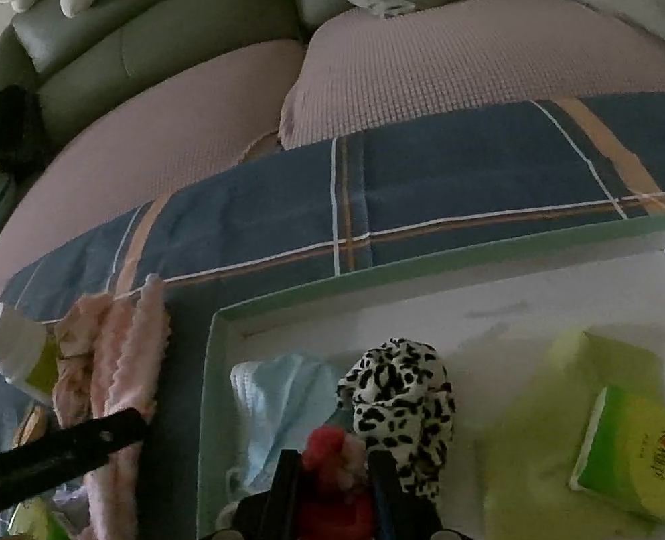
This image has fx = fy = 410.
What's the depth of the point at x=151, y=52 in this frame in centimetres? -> 81.4
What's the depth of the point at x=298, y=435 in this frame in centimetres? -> 17.9
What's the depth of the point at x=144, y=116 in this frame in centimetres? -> 68.3
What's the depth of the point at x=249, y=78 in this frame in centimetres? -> 64.8
